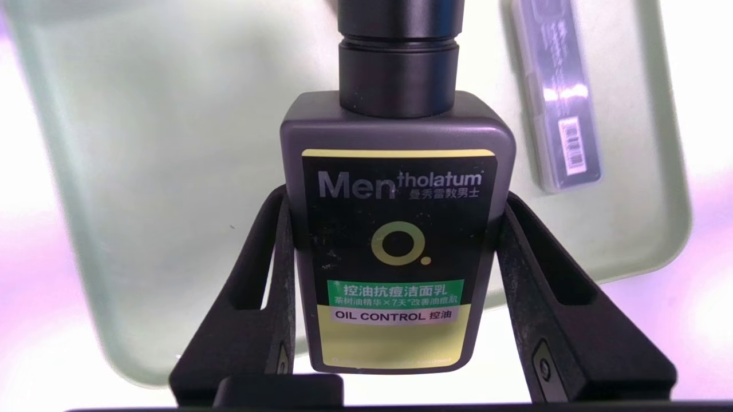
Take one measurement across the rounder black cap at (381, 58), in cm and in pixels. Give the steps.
Real span ≈ 3.4 cm
Opposite edges: (339, 58), (457, 58)
Apparent span = 457 - 339 = 118 px
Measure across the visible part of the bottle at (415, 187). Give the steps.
Real span ≈ 6.7 cm
Opposite edges: (287, 187), (508, 187)
Apparent span = 508 - 287 = 221 px
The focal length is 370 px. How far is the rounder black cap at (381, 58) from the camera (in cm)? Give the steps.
Depth = focal length · real span / apparent span = 370 · 3.4 / 118 = 10.7 cm
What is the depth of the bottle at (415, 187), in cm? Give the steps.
Depth = focal length · real span / apparent span = 370 · 6.7 / 221 = 11.2 cm
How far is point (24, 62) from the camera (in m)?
0.221
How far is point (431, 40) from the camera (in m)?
0.100
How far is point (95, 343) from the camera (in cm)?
23.1
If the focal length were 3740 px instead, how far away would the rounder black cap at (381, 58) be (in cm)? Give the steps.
Depth = focal length · real span / apparent span = 3740 · 3.4 / 118 = 107.8 cm
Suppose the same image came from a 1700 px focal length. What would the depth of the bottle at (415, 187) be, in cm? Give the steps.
Depth = focal length · real span / apparent span = 1700 · 6.7 / 221 = 51.5 cm
